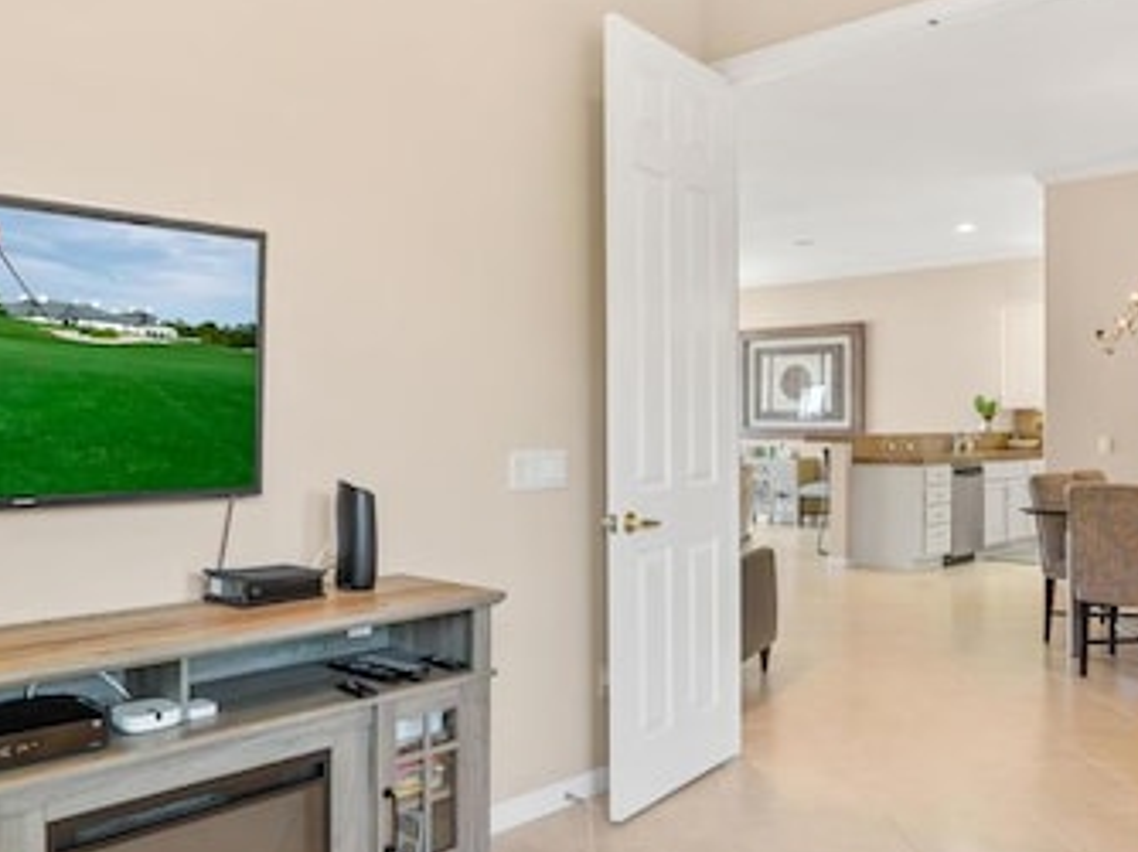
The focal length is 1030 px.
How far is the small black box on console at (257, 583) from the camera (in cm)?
230.4
